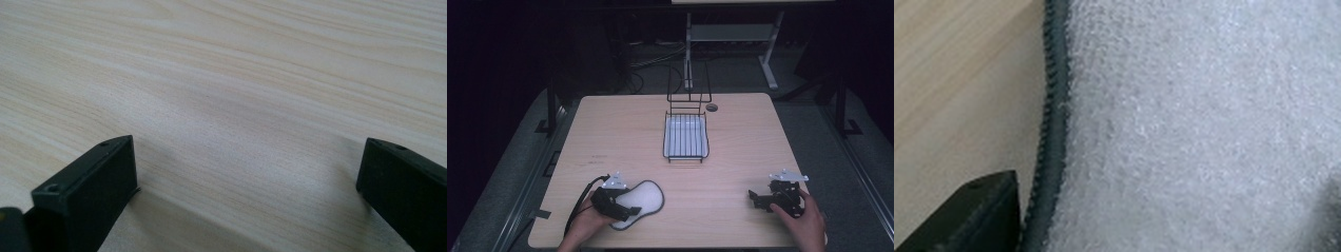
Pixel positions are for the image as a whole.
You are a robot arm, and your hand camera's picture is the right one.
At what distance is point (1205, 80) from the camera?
10.1 cm

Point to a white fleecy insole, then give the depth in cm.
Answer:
(1210,190), 8.9 cm

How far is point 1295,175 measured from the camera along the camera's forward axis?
0.308ft

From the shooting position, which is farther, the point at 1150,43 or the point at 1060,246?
the point at 1150,43

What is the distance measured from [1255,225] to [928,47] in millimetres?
99

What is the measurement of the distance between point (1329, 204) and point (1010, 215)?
65 millimetres

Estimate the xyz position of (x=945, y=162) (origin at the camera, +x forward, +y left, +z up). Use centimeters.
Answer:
(11.5, 4.3, -0.9)

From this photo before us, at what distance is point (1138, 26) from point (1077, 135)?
0.099 ft

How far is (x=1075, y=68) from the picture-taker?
0.098 m

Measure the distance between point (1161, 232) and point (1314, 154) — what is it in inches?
1.57

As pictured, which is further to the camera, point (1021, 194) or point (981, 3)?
point (981, 3)

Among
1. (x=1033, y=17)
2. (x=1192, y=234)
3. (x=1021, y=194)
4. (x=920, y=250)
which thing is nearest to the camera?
(x=920, y=250)

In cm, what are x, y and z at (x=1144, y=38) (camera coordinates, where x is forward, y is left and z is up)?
(10.3, -0.6, 1.9)

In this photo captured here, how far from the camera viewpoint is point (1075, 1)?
106mm

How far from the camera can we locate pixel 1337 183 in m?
0.095

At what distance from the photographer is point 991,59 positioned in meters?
0.130

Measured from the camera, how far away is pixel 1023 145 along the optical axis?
0.389 feet

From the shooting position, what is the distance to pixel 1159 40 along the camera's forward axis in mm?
103
